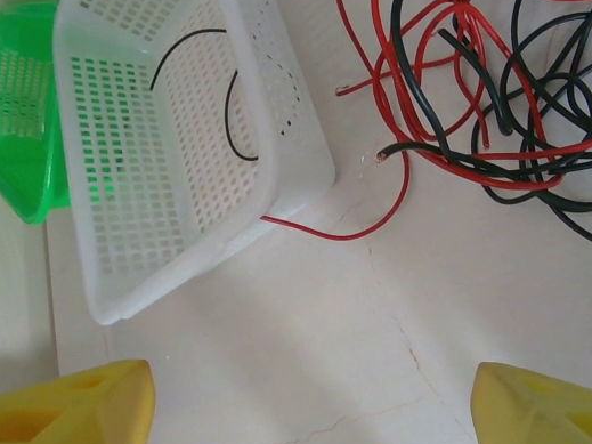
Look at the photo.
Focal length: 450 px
The camera sees point (257, 434) at a depth of 38.8 centimeters.
Measured in 3D, the distance from the white basket near (288, 120) to point (340, 155) is 5.9 centimeters.
Comparing point (340, 155) and point (477, 7), the more distant object is point (340, 155).
